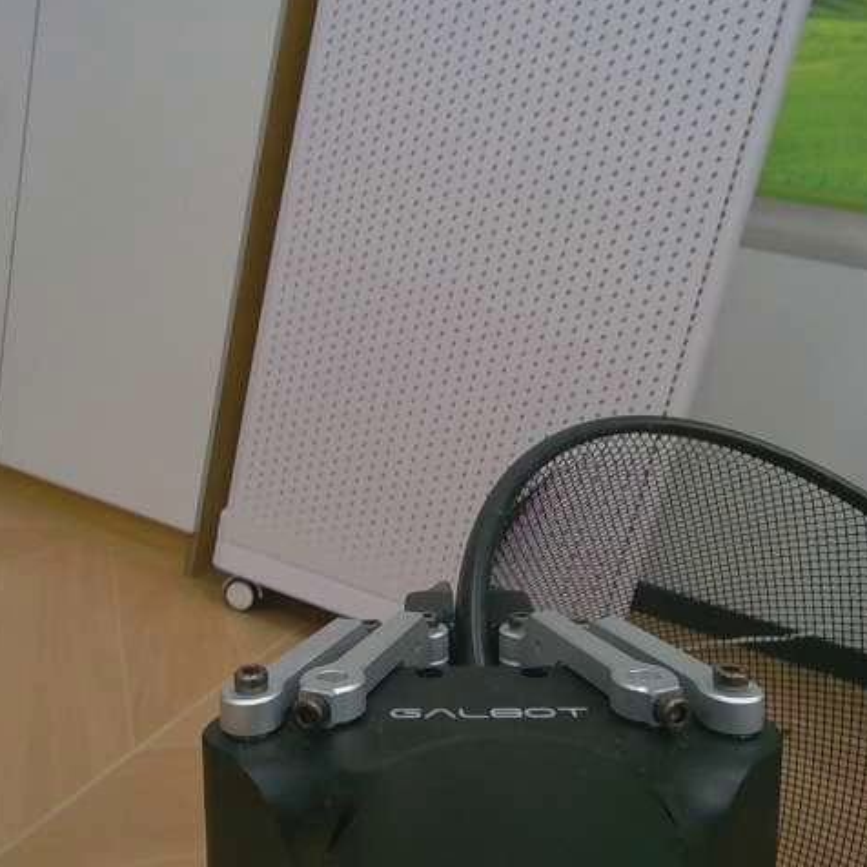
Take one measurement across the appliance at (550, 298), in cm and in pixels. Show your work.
Actual size ≈ 54.4 cm
Opposite edges: (276, 246), (709, 329)
Apparent size = √((709 − 276)² + (329 − 246)²) = 441 px
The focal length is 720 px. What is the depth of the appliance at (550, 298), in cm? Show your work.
Depth = focal length × actual size / apparent size = 720 × 54.4 / 441 = 88.8 cm
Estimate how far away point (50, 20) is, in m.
1.04
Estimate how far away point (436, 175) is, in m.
0.86
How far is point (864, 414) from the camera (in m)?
1.22
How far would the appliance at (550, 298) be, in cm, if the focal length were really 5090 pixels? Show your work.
Depth = focal length × actual size / apparent size = 5090 × 54.4 / 441 = 627.9 cm
